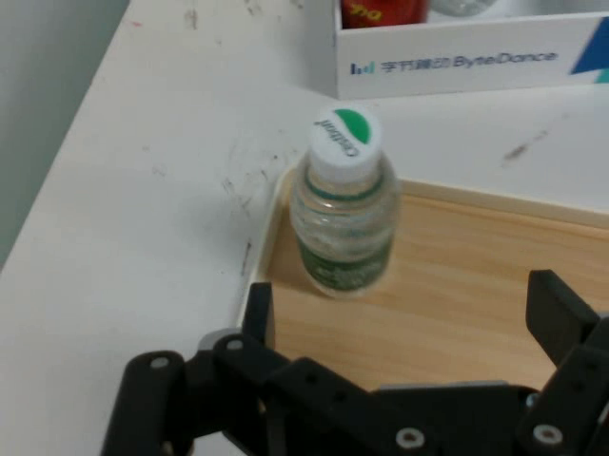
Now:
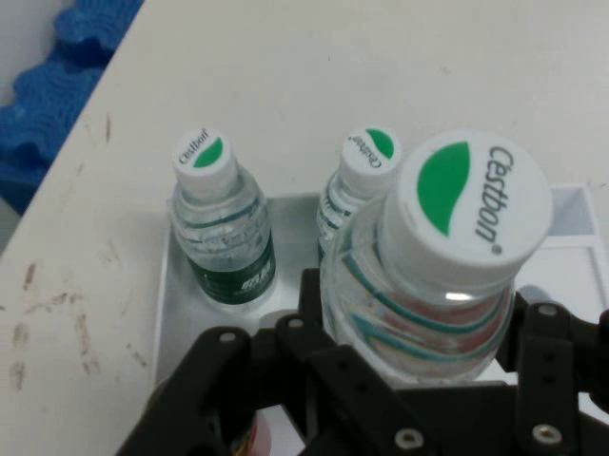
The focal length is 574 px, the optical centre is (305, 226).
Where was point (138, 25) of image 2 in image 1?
out of view
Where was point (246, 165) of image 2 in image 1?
out of view
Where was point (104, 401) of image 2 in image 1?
[268, 36]
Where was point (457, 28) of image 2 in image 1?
out of view
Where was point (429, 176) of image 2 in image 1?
out of view
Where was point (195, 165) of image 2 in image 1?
out of view
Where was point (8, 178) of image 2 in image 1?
out of view
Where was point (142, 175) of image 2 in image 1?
out of view
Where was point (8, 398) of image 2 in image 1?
[185, 37]
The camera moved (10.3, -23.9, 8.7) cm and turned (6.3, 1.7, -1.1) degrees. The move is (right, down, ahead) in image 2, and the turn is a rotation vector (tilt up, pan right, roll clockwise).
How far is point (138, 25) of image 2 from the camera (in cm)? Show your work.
In image 1: out of view, so can't triangulate
Depth by eye: about 59.7 cm
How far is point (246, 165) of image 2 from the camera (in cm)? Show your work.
In image 1: out of view, so can't triangulate
Depth by eye: about 51.7 cm
